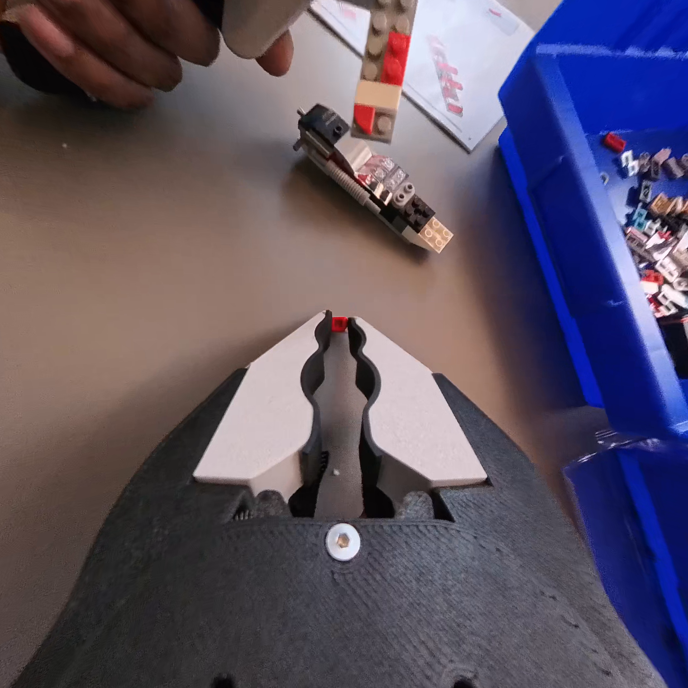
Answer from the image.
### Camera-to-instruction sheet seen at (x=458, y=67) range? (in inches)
8.0

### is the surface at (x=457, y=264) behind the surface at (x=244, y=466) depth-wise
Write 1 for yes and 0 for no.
1

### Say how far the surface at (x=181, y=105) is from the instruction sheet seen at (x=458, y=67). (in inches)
7.4

